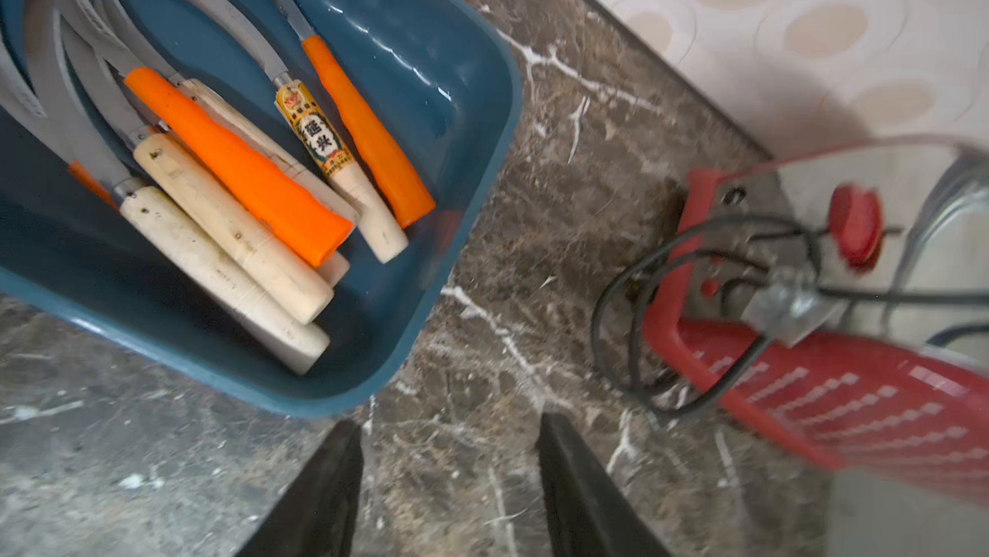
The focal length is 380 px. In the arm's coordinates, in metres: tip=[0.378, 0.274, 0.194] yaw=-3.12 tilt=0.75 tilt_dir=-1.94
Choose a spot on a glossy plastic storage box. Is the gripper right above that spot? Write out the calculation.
Glossy plastic storage box: pixel (11, 221)
Going straight down, the gripper lands at: (383, 373)
Gap right in the picture ≈ -0.184 m
Gap up in the picture ≈ 0.069 m
Picture right, in the arm's axes = (cos(yaw), sin(yaw)) = (cos(-3.12), sin(-3.12)) = (-1.000, -0.022)
Picture up, in the arm's axes = (-sin(yaw), cos(yaw)) = (0.022, -1.000)
Move = gap right × picture right + gap up × picture up = -0.184 × (-1.000, -0.022) + 0.069 × (0.022, -1.000) = (0.186, -0.065) m
New position = tip + move = (0.378, 0.274) + (0.186, -0.065) = (0.564, 0.209) m
Length of the move = √(0.186² + (-0.065)²) = 0.197 m
Lined up (within 0.02 m)? 0.197 ≥ 0.02, so no
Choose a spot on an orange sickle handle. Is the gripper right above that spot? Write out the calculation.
Orange sickle handle: pixel (398, 181)
Going straight down, the gripper lands at: (383, 373)
Gap right in the picture ≈ 0.012 m
Gap up in the picture ≈ 0.112 m
Picture right, in the arm's axes = (cos(yaw), sin(yaw)) = (cos(-3.12), sin(-3.12)) = (-1.000, -0.022)
Picture up, in the arm's axes = (-sin(yaw), cos(yaw)) = (0.022, -1.000)
Move = gap right × picture right + gap up × picture up = 0.012 × (-1.000, -0.022) + 0.112 × (0.022, -1.000) = (-0.010, -0.112) m
New position = tip + move = (0.378, 0.274) + (-0.010, -0.112) = (0.368, 0.162) m
Length of the move = √((-0.010)² + (-0.112)²) = 0.112 m
Lined up (within 0.02 m)? 0.112 ≥ 0.02, so no
